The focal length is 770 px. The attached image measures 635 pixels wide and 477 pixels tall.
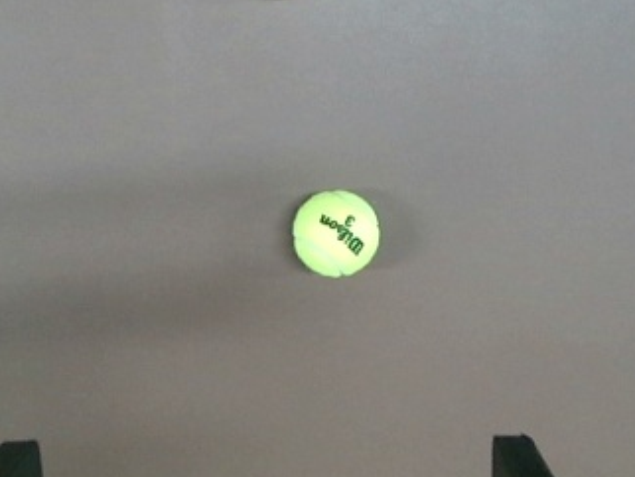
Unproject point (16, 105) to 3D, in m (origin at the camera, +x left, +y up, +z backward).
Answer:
(0.249, 0.110, -0.622)

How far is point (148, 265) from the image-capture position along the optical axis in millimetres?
655

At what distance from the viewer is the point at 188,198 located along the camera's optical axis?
64.1 cm

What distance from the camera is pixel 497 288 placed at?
2.164ft

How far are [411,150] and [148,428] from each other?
0.336m

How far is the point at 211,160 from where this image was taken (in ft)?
2.076

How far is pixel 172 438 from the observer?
694 millimetres

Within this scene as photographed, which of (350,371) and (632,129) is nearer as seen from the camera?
(632,129)

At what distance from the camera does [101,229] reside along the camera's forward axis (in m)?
0.647

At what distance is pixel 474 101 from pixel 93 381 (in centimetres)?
40.7

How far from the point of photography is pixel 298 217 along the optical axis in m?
0.602

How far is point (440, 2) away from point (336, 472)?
0.418 metres

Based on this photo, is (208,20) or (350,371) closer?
(208,20)

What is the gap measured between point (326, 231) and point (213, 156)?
0.398ft

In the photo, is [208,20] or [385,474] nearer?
[208,20]

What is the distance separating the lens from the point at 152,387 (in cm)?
68.2

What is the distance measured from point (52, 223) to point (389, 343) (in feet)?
1.003

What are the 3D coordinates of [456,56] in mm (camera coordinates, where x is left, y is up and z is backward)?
(-113, 149, -612)

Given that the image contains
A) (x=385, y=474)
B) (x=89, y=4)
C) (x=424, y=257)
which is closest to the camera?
(x=89, y=4)

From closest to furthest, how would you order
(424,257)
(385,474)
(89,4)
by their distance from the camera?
(89,4), (424,257), (385,474)

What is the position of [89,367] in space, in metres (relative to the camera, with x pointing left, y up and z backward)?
(0.199, -0.112, -0.678)

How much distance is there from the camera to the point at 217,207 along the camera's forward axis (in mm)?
643

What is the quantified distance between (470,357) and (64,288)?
356mm
